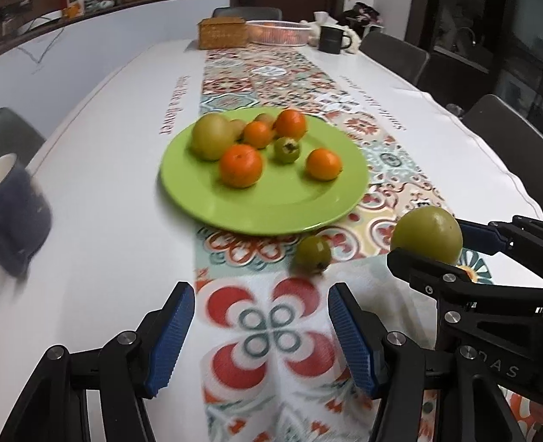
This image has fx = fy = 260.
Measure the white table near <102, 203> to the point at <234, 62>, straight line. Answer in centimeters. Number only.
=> 52.0
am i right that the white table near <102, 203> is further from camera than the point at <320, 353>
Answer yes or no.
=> yes
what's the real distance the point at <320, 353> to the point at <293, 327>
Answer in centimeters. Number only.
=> 2.6
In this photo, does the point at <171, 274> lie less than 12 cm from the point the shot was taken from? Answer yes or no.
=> no
